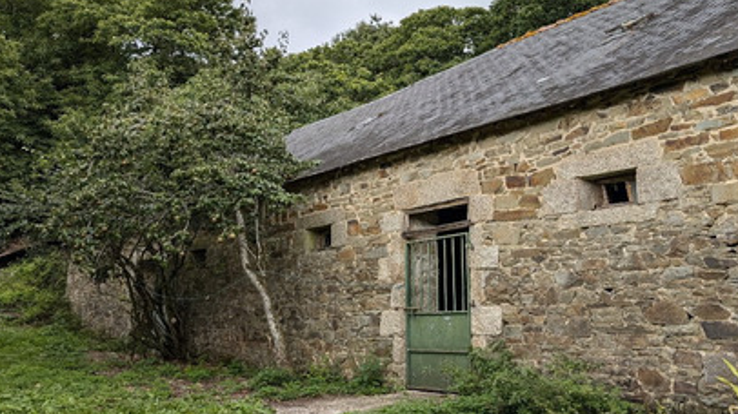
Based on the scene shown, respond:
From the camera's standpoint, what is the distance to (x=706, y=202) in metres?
6.16

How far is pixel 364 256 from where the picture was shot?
9508 millimetres

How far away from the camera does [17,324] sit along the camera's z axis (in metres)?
17.3

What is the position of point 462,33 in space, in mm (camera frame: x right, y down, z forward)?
(3023, -5661, 25819)

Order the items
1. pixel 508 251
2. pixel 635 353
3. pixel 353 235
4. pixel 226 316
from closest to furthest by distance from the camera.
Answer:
pixel 635 353 → pixel 508 251 → pixel 353 235 → pixel 226 316

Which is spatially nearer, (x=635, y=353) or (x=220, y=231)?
(x=635, y=353)

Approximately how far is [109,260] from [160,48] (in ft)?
45.9

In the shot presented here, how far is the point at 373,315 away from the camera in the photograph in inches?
367

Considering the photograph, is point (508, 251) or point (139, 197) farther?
point (139, 197)

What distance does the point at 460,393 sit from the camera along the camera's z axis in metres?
7.57

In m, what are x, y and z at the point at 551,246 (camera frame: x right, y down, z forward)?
(1.66, 0.35, 7.33)

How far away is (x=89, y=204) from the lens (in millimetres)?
10140

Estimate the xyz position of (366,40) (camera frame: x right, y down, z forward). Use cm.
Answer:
(-13, -642, 3035)

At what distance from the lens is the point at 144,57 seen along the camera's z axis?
74.6ft

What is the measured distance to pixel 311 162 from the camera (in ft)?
34.4

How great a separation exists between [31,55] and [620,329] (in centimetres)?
2336

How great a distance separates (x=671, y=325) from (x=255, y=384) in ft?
16.3

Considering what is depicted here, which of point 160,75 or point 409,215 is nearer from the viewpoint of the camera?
point 409,215

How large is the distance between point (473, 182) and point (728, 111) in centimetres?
267

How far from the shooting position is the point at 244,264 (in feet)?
34.4

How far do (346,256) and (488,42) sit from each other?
16.5 meters

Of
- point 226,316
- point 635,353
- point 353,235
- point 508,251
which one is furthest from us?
point 226,316

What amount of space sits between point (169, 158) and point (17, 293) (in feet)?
36.4
